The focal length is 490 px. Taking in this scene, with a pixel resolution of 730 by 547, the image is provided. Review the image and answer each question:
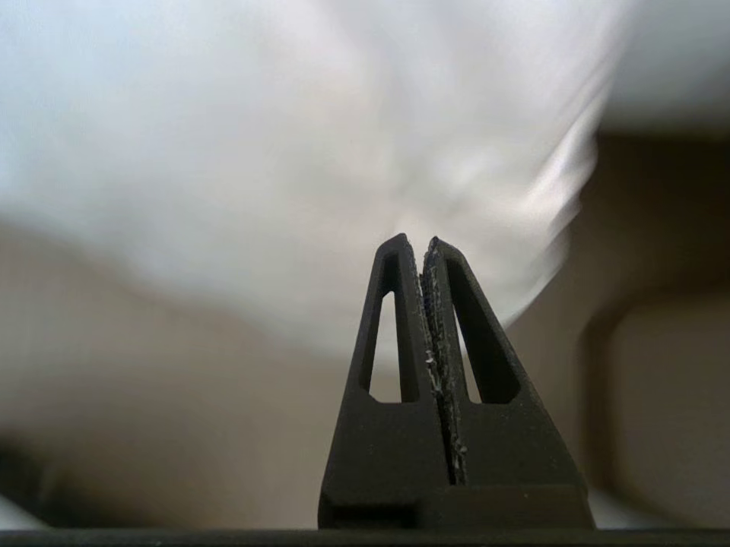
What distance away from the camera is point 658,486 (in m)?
0.534

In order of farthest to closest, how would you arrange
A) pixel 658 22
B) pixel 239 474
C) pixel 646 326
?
pixel 239 474 > pixel 646 326 > pixel 658 22

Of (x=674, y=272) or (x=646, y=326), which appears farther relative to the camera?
(x=674, y=272)

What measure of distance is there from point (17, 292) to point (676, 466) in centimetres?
82.8

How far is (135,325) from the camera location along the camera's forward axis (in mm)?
666

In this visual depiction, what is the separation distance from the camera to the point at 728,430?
0.438 meters

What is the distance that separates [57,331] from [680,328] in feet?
2.484

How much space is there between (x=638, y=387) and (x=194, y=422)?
0.561m

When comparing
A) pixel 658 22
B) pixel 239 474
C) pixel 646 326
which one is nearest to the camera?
pixel 658 22

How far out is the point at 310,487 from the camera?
65.5cm

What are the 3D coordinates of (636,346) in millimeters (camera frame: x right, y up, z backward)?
(326, -87, -577)

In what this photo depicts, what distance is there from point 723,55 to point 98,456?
2.540ft

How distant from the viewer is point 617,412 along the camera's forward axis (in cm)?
61.1

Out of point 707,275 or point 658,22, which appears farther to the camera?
point 707,275

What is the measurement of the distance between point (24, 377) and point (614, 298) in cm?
81.4

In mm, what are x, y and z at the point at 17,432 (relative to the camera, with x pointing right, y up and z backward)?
(-449, -206, -650)

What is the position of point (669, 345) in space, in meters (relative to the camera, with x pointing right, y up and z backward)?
(0.332, -0.078, -0.521)

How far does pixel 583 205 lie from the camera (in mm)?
713

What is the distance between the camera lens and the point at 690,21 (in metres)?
0.273

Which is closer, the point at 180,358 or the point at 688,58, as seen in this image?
the point at 688,58

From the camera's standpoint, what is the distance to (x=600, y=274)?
70.1cm

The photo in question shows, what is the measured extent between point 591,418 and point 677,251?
278 millimetres

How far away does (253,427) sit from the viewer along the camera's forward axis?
0.659m
